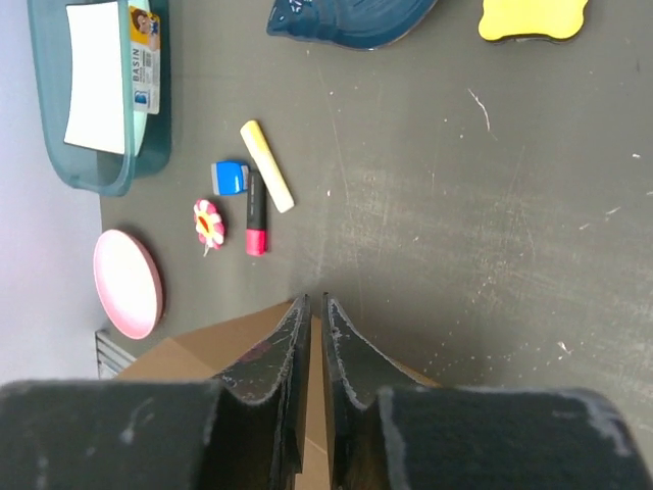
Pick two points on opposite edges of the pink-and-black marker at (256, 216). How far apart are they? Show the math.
Physical span: about 10.7 cm
Opposite edges: (256, 170), (256, 255)
Span in the image = 255 - 170 = 85 px
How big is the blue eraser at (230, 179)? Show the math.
Physical span: about 4.1 cm
Opposite edges: (230, 161), (230, 194)
Span in the image = 194 - 161 = 33 px
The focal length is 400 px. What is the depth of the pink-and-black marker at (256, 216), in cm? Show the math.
Depth = focal length * physical span / span in the image = 400 * 10.7 / 85 = 50.4 cm
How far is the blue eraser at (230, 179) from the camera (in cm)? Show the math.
Depth = focal length * physical span / span in the image = 400 * 4.1 / 33 = 49.7 cm
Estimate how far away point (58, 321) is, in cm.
78.4
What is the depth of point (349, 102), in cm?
41.7
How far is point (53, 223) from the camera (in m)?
0.730
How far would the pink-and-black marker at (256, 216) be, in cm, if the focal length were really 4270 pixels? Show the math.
Depth = focal length * physical span / span in the image = 4270 * 10.7 / 85 = 537.5 cm
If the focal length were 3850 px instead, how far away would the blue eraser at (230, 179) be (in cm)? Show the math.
Depth = focal length * physical span / span in the image = 3850 * 4.1 / 33 = 478.3 cm
